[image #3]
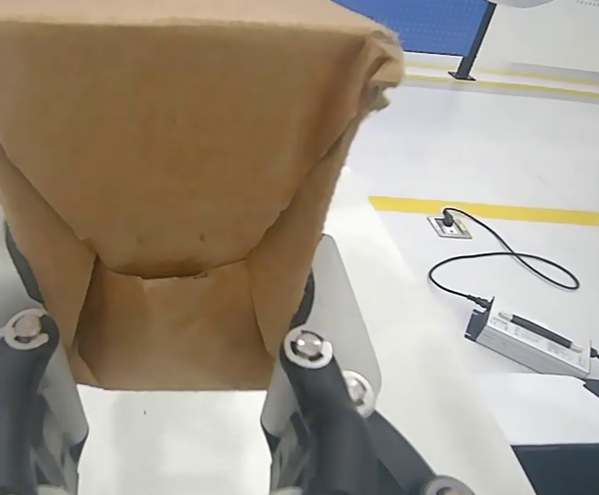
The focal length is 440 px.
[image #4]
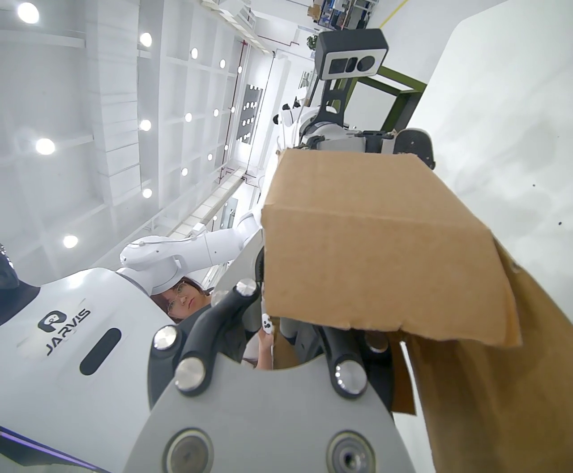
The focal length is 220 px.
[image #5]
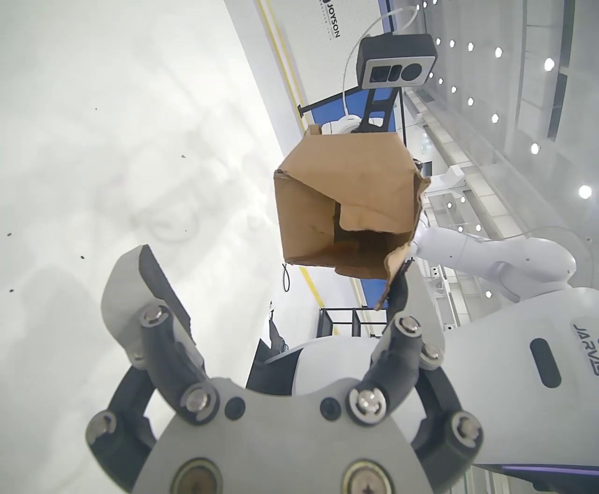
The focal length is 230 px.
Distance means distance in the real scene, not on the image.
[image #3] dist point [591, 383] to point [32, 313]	0.92 m
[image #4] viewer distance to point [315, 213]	0.07 m
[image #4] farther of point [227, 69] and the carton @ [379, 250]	point [227, 69]
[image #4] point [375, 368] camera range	0.06 m
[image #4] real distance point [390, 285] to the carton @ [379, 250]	0.01 m
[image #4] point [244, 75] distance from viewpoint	6.14 m
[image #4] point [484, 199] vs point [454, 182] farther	point [454, 182]
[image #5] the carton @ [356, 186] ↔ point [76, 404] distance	0.27 m
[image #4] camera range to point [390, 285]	0.06 m
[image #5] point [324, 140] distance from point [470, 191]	6.53 m
